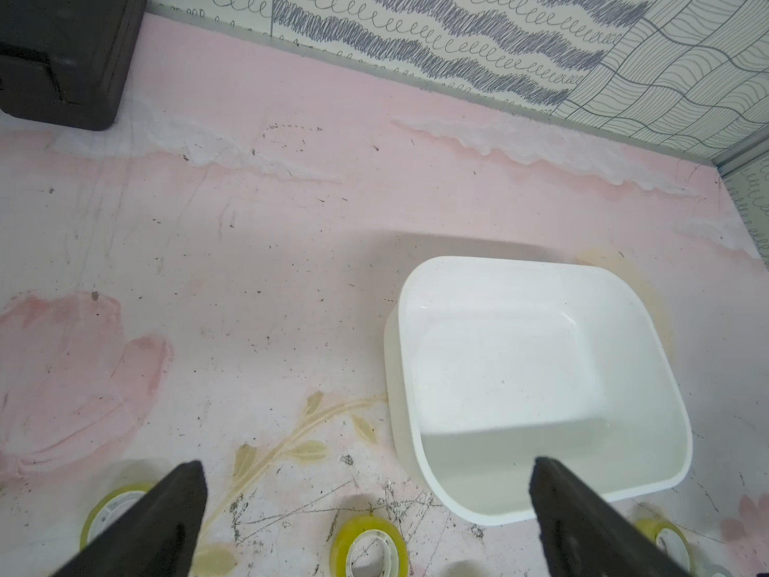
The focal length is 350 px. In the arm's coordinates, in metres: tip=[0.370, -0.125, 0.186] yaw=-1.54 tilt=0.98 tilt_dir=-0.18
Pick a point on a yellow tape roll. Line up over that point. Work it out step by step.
Yellow tape roll: pixel (365, 530)
Spot straight below the gripper: (298, 479)
Offset right in the image ≈ 0.044 m
Offset up in the image ≈ -0.027 m
Image right, in the arm's axes = (cos(yaw), sin(yaw)) = (cos(-1.54), sin(-1.54)) = (0.031, -1.000)
Image up, in the arm's axes = (-sin(yaw), cos(yaw)) = (1.000, 0.031)
Move = offset right × image right + offset up × image up = 0.044 × (0.031, -1.000) + (-0.027) × (1.000, 0.031) = (-0.026, -0.045) m
Target = tip + move = (0.370, -0.125) + (-0.026, -0.045) = (0.344, -0.170) m
Length of the move = √((-0.026)² + (-0.045)²) = 0.052 m
Lined up before moving (within 0.02 m)? 0.052 ≥ 0.02, so no
